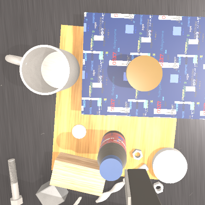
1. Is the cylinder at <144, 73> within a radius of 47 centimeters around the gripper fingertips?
yes
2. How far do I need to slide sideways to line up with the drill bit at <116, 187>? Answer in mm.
35 millimeters to the right
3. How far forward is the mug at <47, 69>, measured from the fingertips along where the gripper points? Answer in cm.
about 31.3 centimeters
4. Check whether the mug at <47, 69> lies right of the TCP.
no
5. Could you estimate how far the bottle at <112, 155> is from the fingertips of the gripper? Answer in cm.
about 20.8 centimeters
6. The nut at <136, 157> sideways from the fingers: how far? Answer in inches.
2.8 inches to the right
